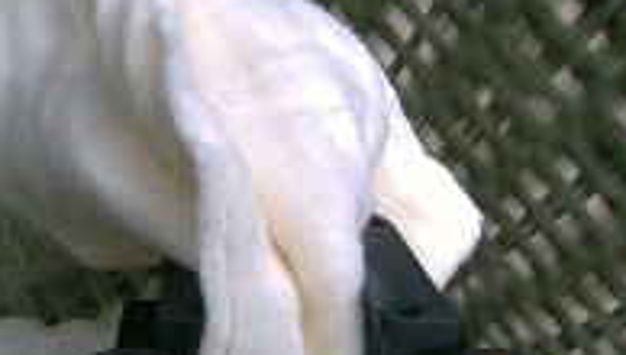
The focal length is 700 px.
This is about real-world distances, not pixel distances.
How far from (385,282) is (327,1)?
0.120 m

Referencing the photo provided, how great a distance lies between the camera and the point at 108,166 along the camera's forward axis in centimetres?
9.2

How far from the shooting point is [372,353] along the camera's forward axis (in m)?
0.083

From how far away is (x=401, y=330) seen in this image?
0.081 metres

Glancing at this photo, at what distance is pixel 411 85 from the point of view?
0.183 m

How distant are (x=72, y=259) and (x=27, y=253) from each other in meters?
0.013

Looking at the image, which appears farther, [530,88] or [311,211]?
[530,88]

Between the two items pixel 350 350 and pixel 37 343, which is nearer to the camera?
pixel 350 350

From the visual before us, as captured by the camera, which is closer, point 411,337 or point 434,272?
point 411,337

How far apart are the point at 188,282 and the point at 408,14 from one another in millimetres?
107

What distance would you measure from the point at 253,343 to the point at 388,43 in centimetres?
11.6

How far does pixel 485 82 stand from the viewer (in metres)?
0.164

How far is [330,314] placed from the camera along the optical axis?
0.086 m

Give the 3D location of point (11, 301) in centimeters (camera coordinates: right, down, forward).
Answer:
(-8.5, 3.5, 18.7)

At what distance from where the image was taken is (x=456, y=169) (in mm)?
182

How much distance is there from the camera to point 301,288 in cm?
8.7

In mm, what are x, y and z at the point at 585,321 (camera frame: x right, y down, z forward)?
(62, 34, 171)
